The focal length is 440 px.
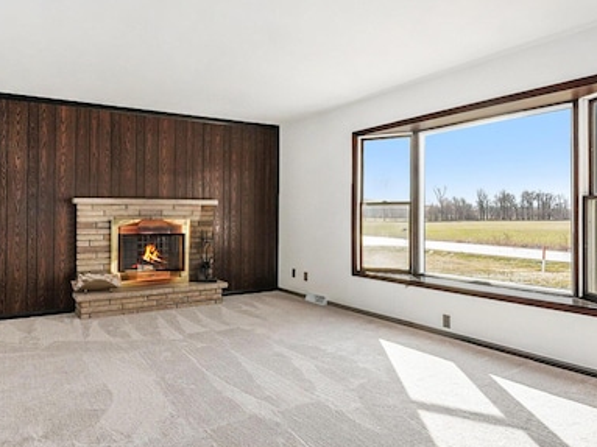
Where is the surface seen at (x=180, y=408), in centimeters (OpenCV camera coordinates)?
(-74, 113, 264)

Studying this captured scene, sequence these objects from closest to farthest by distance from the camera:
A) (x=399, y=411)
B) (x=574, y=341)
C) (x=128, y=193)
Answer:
1. (x=399, y=411)
2. (x=574, y=341)
3. (x=128, y=193)

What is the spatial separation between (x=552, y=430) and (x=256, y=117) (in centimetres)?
483

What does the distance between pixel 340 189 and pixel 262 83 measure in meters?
1.78

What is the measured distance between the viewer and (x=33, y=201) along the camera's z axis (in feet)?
15.7

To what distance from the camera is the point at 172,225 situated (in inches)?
223

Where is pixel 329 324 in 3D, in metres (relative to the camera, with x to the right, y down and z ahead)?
(0.31, 1.08, 4.78)

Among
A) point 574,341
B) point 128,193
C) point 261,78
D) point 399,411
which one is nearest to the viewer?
point 399,411

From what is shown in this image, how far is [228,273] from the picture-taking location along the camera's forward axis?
250 inches

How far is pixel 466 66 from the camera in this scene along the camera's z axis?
4.19 meters

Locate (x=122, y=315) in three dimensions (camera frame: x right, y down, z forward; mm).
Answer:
(-2076, 1071, 4957)

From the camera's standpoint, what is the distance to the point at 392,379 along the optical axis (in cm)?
327

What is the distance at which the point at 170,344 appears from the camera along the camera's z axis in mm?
3906

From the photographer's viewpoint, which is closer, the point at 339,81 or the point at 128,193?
the point at 339,81

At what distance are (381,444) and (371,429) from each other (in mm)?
166

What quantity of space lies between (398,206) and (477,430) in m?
3.03

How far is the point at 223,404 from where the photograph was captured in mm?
2735

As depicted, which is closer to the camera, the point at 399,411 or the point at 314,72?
the point at 399,411

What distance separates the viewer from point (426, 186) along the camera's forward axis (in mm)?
5097

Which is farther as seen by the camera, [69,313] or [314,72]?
[69,313]

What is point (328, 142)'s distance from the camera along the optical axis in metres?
5.87

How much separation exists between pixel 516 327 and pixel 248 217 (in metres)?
3.79

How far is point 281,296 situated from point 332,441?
4006 millimetres
